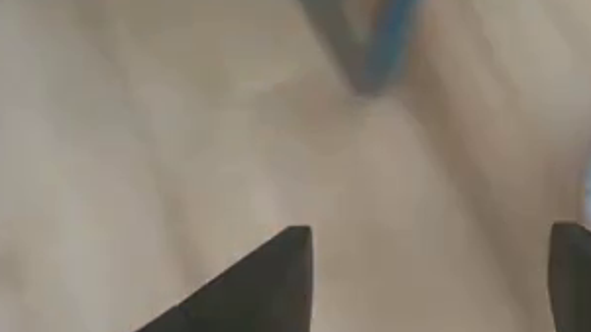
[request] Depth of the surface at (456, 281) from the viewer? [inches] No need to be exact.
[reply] I'd say 11 inches.
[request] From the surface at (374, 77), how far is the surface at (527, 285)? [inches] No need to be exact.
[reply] They're about 5 inches apart.
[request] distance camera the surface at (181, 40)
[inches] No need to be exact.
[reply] Roughly 12 inches from the viewpoint.
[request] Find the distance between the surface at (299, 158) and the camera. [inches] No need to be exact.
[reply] Roughly 12 inches from the viewpoint.
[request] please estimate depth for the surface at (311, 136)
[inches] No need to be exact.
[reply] Maybe 12 inches.
